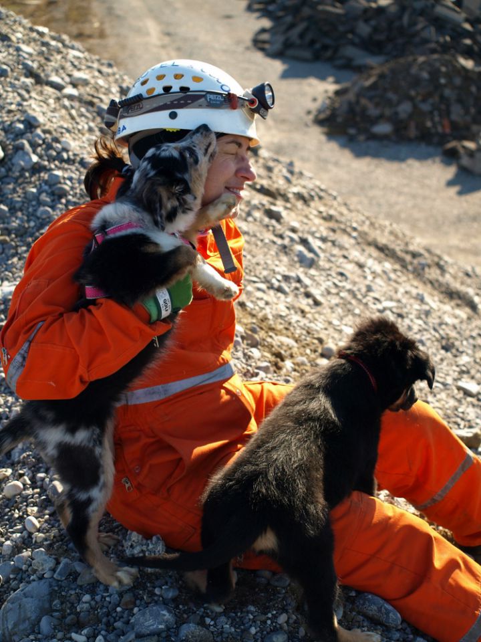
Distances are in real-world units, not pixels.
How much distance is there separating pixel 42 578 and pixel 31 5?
19.4 meters

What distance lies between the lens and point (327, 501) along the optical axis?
125 inches

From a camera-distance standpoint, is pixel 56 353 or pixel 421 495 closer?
pixel 56 353

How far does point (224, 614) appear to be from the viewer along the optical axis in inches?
125

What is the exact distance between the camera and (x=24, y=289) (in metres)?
2.98

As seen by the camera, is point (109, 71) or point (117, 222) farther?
point (109, 71)

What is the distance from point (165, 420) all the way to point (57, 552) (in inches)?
36.9

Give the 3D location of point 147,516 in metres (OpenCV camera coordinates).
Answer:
(-0.47, 0.99, 3.29)

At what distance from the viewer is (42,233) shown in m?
5.46

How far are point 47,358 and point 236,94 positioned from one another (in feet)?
5.91

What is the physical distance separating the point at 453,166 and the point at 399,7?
22.5ft

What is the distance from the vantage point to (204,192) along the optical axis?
3414mm

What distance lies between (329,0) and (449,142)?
6974 millimetres

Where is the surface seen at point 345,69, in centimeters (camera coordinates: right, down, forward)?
(281, -675, 1744)

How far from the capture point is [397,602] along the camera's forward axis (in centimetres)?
321

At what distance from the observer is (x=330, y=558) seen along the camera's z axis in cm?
296

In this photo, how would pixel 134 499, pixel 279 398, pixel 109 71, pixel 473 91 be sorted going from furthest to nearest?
pixel 473 91, pixel 109 71, pixel 279 398, pixel 134 499

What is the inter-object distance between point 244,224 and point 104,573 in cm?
451

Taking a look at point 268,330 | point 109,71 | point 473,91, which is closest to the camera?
point 268,330

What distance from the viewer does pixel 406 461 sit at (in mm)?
3729

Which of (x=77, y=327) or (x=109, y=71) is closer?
(x=77, y=327)

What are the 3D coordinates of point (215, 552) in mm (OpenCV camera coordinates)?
(-106, 980, 2752)

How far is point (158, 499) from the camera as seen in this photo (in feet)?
10.6
